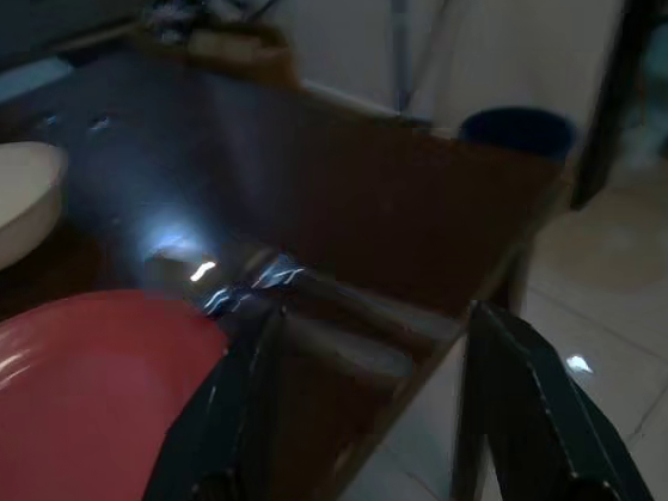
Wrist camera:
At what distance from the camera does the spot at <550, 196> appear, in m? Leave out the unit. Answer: 0.358
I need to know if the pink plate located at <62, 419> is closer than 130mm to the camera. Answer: no
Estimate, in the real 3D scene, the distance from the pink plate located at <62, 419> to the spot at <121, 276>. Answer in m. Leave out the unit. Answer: 0.114
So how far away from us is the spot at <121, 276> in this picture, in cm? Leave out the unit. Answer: 34.7
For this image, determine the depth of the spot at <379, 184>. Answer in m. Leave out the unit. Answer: 0.389
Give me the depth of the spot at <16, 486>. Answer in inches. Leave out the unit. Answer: 9.1
